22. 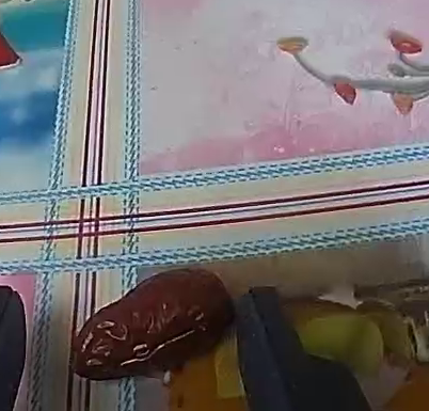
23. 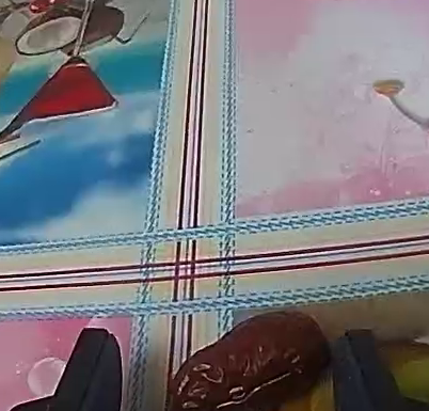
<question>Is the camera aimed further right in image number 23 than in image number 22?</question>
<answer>no</answer>
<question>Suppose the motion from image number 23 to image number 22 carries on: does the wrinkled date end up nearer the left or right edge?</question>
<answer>left</answer>
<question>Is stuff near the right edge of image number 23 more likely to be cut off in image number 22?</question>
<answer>no</answer>
